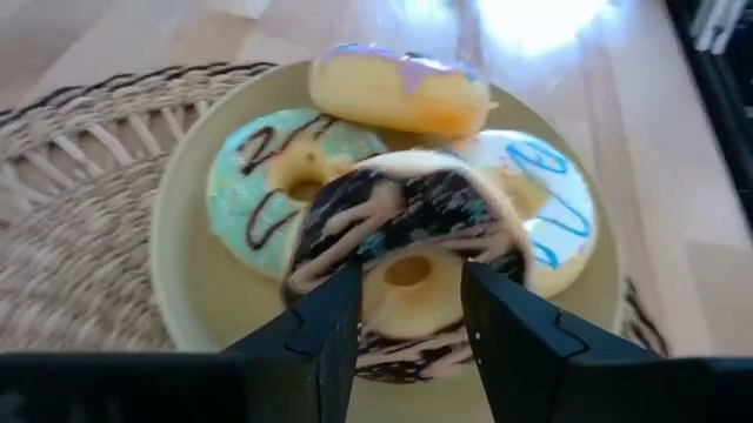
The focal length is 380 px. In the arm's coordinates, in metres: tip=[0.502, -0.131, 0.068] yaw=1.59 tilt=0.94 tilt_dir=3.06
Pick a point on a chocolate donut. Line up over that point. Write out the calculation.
Chocolate donut: at (407, 241)
Where the gripper would land: (403, 304)
Offset right in the picture ≈ -0.004 m
Offset up in the picture ≈ 0.009 m
Picture right, in the arm's axes = (cos(yaw), sin(yaw)) = (cos(1.59), sin(1.59)) = (-0.019, 1.000)
Picture up, in the arm's axes = (-sin(yaw), cos(yaw)) = (-1.000, -0.019)
Move = offset right × picture right + offset up × picture up = -0.004 × (-0.019, 1.000) + 0.009 × (-1.000, -0.019) = (-0.009, -0.004) m
Goal = tip + move = (0.502, -0.131) + (-0.009, -0.004) = (0.493, -0.135) m
Length of the move = √((-0.009)² + (-0.004)²) = 0.010 m
Lined up to begin with (within 0.02 m)? 0.010 < 0.02, so yes
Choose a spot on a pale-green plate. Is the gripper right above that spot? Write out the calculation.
Pale-green plate: at (188, 294)
Where the gripper would land: (403, 304)
Offset right in the picture ≈ -0.078 m
Offset up in the picture ≈ 0.009 m
Picture right, in the arm's axes = (cos(yaw), sin(yaw)) = (cos(1.59), sin(1.59)) = (-0.019, 1.000)
Picture up, in the arm's axes = (-sin(yaw), cos(yaw)) = (-1.000, -0.019)
Move = offset right × picture right + offset up × picture up = -0.078 × (-0.019, 1.000) + 0.009 × (-1.000, -0.019) = (-0.008, -0.078) m
Goal = tip + move = (0.502, -0.131) + (-0.008, -0.078) = (0.494, -0.209) m
Length of the move = √((-0.008)² + (-0.078)²) = 0.078 m
Lined up (within 0.02 m)? 0.078 ≥ 0.02, so no
